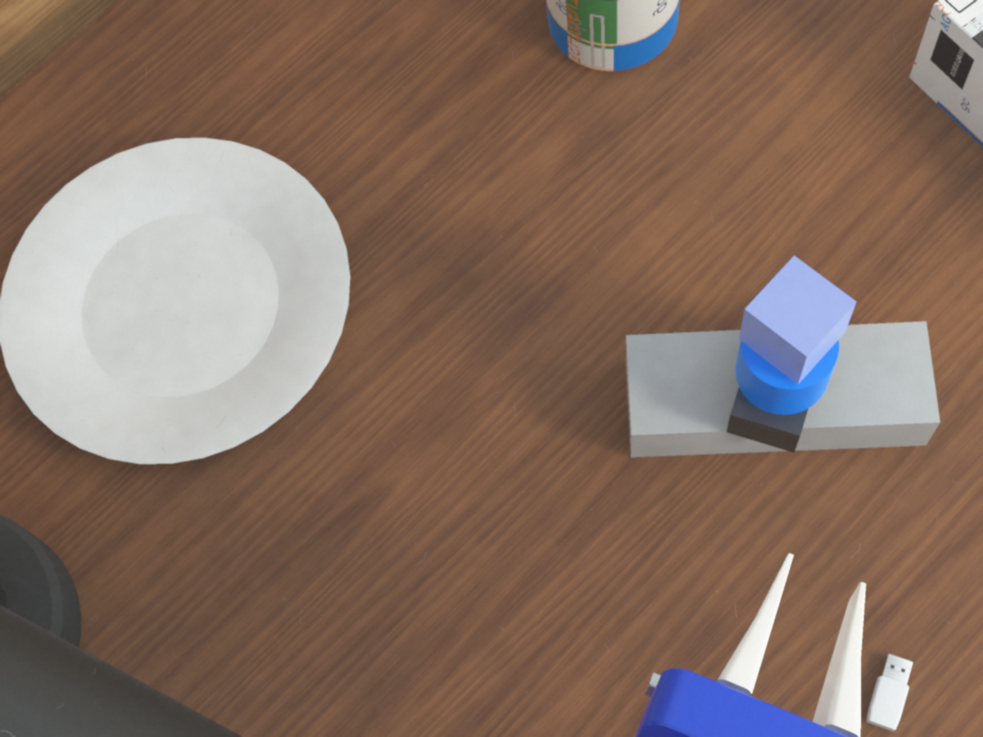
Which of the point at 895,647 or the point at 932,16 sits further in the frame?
the point at 932,16

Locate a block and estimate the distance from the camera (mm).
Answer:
[847,415], 725 mm

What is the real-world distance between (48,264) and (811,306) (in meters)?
0.429

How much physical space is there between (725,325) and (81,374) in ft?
1.153

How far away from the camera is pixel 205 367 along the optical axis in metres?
0.798

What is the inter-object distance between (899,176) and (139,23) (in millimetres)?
460

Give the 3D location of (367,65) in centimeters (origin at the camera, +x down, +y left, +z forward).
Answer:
(-18.0, 7.4, 86.6)

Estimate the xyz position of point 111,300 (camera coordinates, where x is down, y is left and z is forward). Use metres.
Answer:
(-0.038, 0.213, 0.818)

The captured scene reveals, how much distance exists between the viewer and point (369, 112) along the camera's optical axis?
854mm

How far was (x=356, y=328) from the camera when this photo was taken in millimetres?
804

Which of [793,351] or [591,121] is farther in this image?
[591,121]

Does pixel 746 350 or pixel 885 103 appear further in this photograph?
pixel 885 103

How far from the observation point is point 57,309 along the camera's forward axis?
0.813 meters

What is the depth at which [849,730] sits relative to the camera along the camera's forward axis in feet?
1.787

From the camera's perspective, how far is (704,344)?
0.745 meters

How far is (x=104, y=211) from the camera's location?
32.75 inches

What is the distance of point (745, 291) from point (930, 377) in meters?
0.113

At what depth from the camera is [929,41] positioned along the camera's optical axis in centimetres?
79.2

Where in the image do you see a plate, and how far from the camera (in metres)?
[174, 300], 0.815 metres
